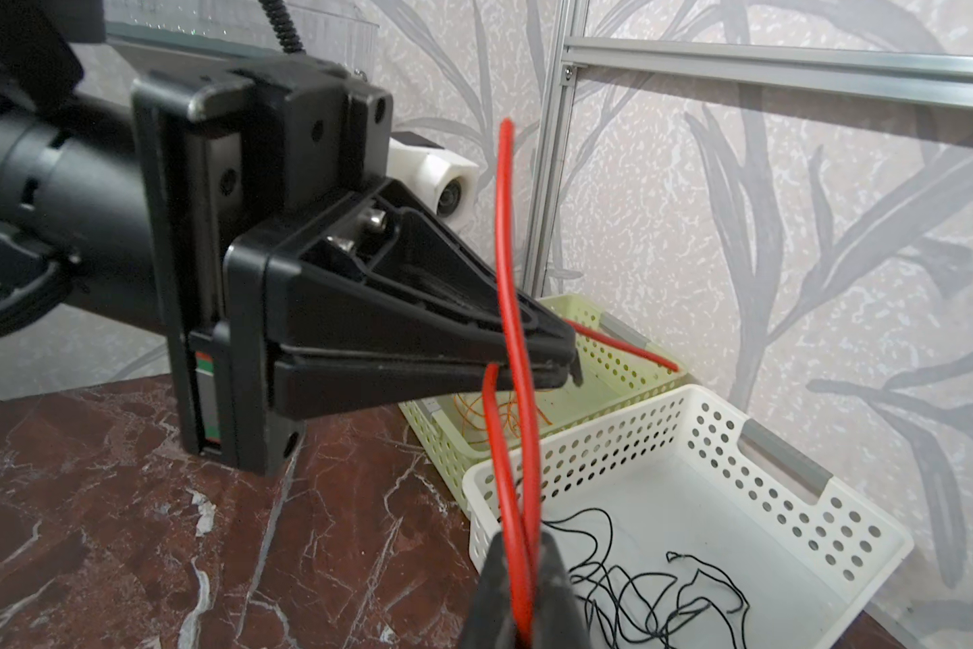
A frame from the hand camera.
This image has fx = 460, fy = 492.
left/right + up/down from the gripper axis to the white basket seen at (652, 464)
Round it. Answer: You'd move 15 cm right and 29 cm down.
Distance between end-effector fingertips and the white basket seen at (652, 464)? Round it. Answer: 44 cm away.
